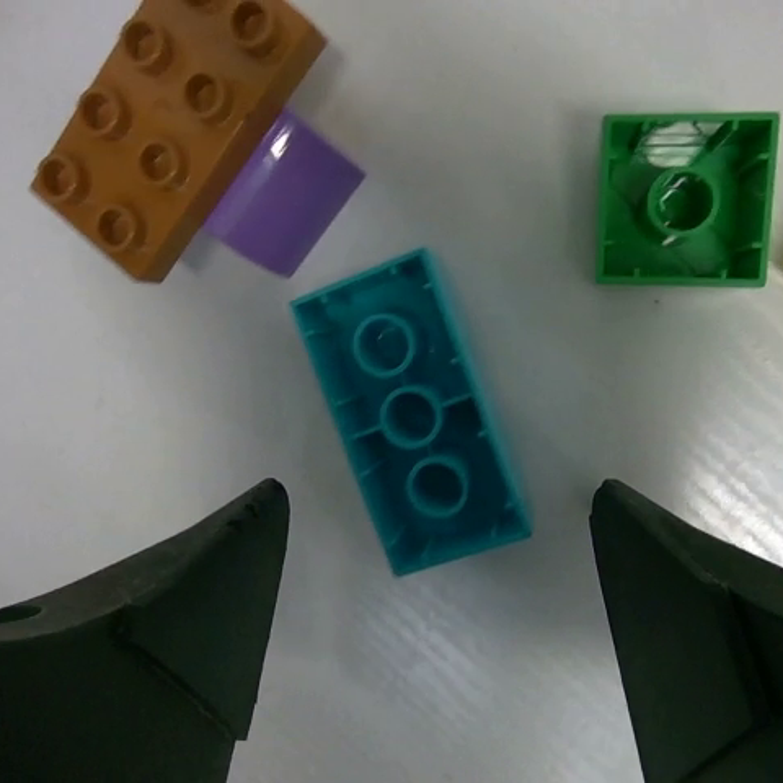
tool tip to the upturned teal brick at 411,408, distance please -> 0.9 in
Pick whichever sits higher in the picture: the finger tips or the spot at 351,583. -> the finger tips
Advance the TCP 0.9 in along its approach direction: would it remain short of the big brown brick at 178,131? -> yep
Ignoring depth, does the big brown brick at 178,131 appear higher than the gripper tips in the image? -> yep
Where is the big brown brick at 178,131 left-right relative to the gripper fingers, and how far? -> 2.0 in left
